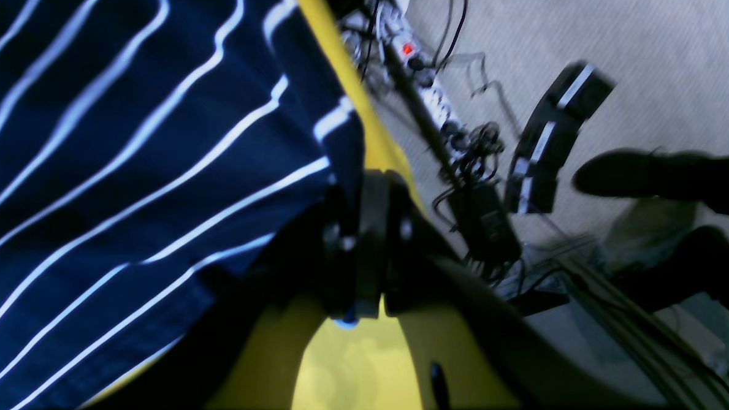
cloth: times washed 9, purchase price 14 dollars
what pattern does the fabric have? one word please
striped

What's the camera depth reading for the grey carpet at pixel (x=636, y=56) (cm)? A rough figure will do.
Around 81 cm.

What's the depth to the point at pixel (x=427, y=88) (cm)? A rough figure will do.
Around 75 cm.

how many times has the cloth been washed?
9 times

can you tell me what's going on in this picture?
a dark gripper is at a piece of striped navy and white cloth over a yellow surface, with cables and dark equipment on a greyish floor to the right.

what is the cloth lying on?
it's lying on a yellow surface.

Find the depth of the spot at (x=612, y=54). Report lengths in cm. A rough figure will do.
Around 81 cm.

